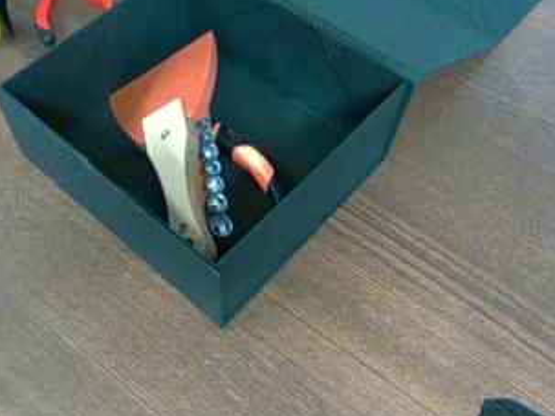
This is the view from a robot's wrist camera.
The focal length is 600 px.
### how far the point at <35, 251> from the point at <477, 63>
(a) 88.3 centimeters (b) 58.0 centimeters (c) 38.1 centimeters
c

### How far does the point at <477, 63> lie from the point of view of this shot?
(a) 28.0 centimeters (b) 51.6 centimeters
b

### Quick one: depth of the point at <101, 26>?
(a) 40.6 centimeters (b) 22.5 centimeters (c) 73.3 centimeters (d) 12.5 centimeters
a

